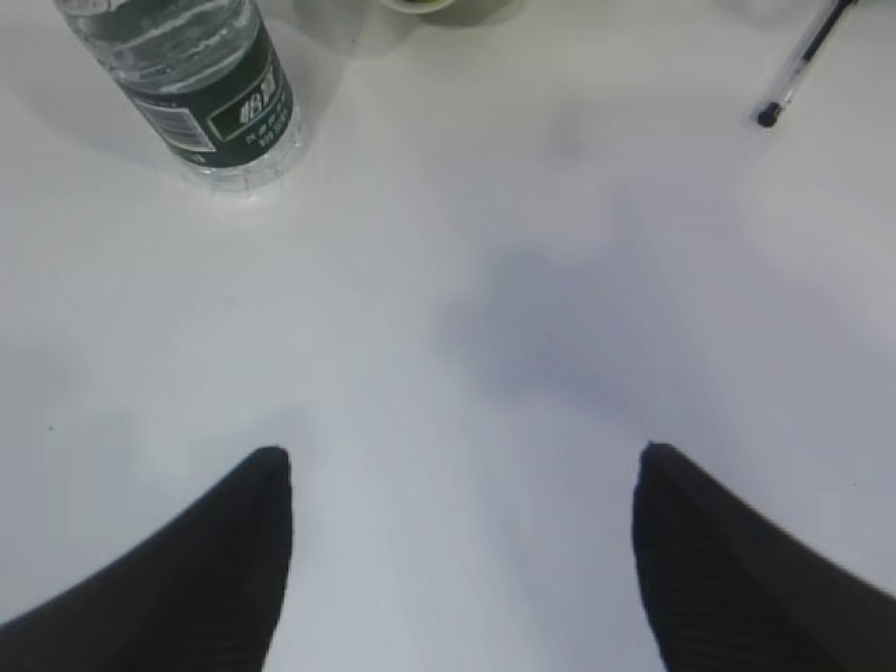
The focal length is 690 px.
- Where is the bottle vertically relative to where my hand is pointing, in the wrist camera image in cm?
- Up 6.7 centimeters
- How far in the gripper's pointing direction does the bottle lie beyond the fingertips in cm?
- About 14.4 centimeters
- How far is the bottle laterally from where the fingertips are in cm?
- Left 8.8 centimeters
